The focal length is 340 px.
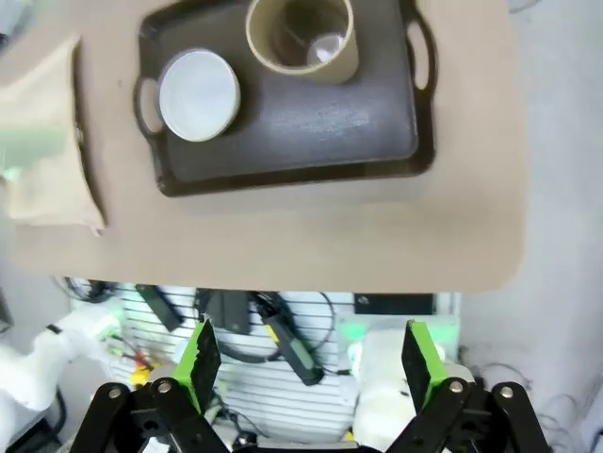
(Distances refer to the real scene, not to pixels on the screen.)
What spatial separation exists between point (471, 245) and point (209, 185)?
36.7cm

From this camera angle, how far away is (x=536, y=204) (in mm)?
1109

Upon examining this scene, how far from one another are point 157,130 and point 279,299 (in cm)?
39.7

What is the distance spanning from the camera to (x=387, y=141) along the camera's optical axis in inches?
15.64

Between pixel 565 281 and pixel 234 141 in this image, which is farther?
pixel 565 281

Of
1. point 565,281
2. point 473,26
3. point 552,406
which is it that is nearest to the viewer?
point 473,26

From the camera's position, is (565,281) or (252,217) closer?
(252,217)

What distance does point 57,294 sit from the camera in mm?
2082

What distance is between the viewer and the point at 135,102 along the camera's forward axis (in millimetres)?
433

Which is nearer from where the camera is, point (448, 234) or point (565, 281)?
point (448, 234)

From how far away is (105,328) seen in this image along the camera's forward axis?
2.626 feet

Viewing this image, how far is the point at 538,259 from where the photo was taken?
45.41 inches

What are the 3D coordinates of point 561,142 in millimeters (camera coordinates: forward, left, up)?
(1020, -1003, 363)

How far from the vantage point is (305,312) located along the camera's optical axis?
2.219 ft

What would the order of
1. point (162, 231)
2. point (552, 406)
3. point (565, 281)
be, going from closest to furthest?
point (162, 231)
point (565, 281)
point (552, 406)

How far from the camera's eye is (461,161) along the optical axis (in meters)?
0.383

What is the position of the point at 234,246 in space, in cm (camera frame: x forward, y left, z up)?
(50.5, 10.3, -1.5)

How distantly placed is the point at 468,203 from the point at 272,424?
0.740m

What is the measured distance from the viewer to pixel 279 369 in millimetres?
741

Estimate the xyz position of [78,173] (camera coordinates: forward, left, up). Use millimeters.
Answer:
(526, 412, 116)

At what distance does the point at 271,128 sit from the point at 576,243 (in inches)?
53.27

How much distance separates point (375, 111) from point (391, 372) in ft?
1.254

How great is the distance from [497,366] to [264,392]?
1.162 meters
